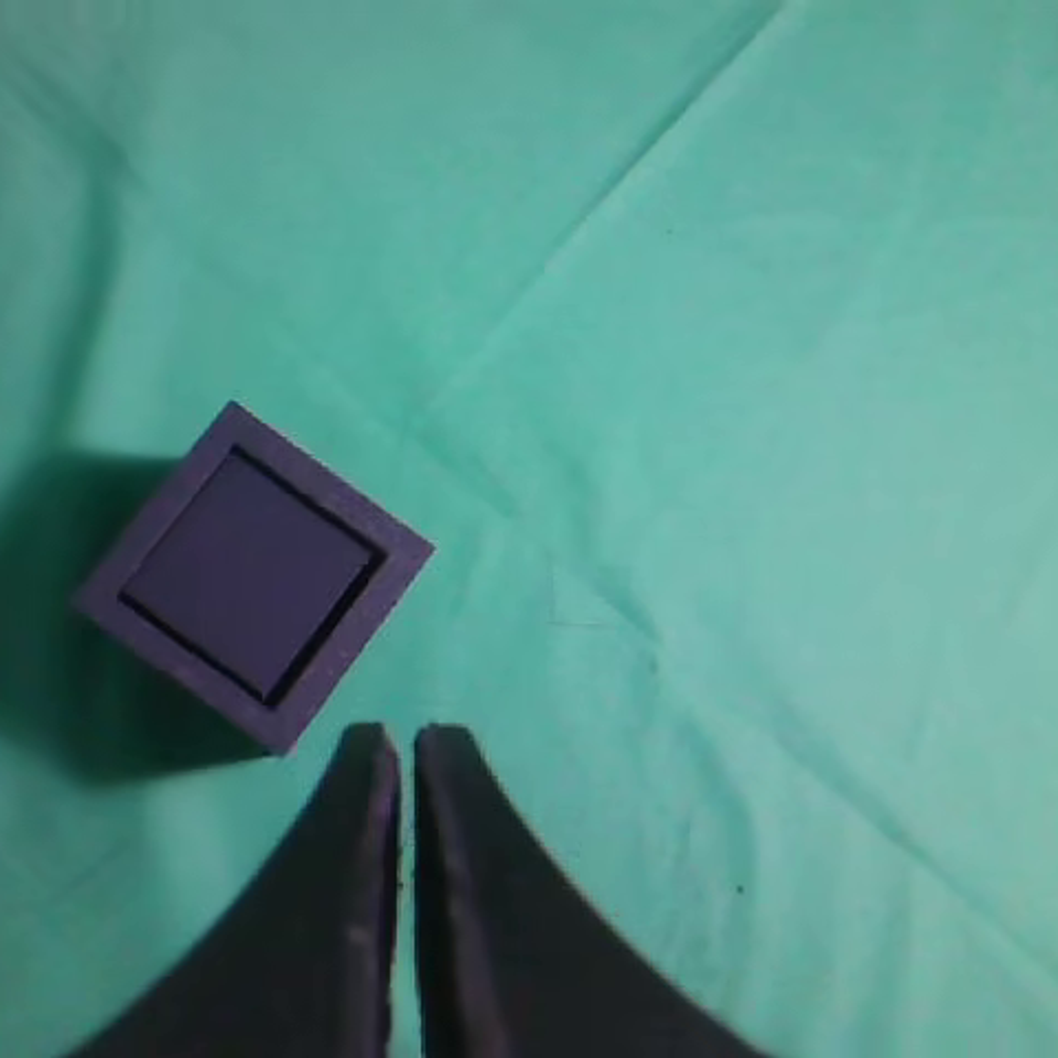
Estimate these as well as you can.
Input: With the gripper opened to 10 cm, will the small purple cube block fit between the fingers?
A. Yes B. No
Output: A
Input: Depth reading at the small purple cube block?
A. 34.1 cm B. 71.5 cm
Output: A
